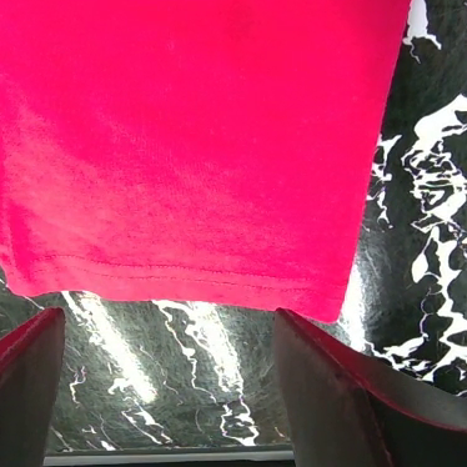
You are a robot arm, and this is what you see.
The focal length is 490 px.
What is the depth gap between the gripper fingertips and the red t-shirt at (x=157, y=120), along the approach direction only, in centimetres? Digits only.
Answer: 7.7
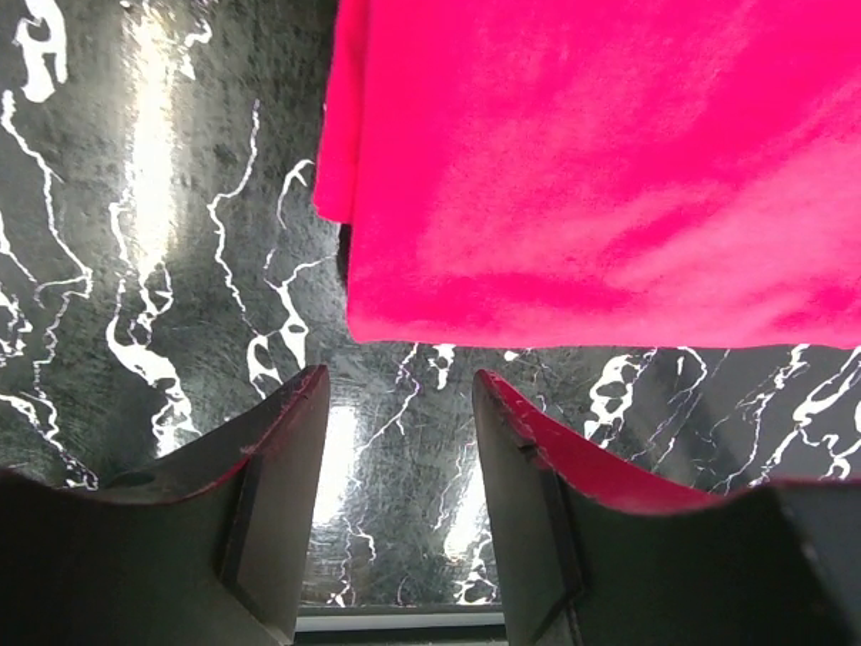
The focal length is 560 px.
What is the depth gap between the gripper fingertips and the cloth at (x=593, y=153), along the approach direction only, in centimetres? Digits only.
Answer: 7.8
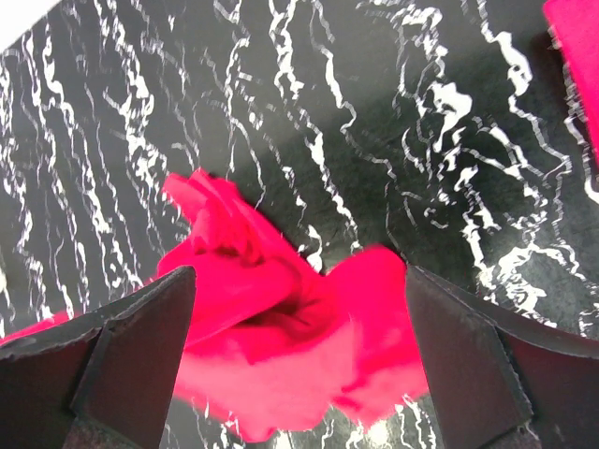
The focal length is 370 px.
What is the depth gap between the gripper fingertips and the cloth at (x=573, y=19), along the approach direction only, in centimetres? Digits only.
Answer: 18.6
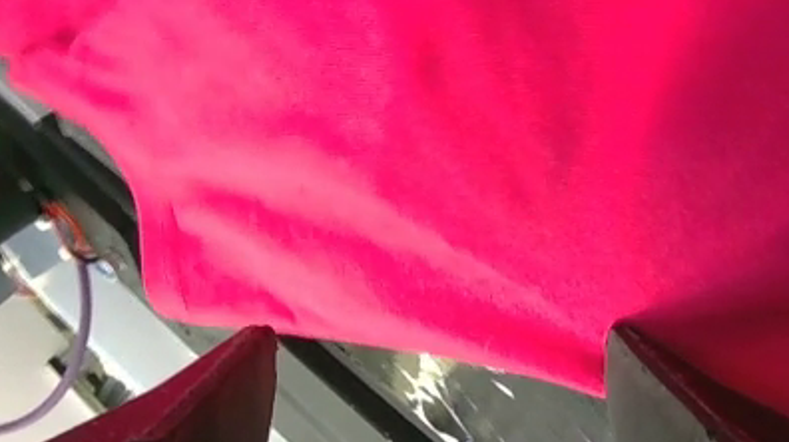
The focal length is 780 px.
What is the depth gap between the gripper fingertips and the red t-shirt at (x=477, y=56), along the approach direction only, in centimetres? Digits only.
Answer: 2.2
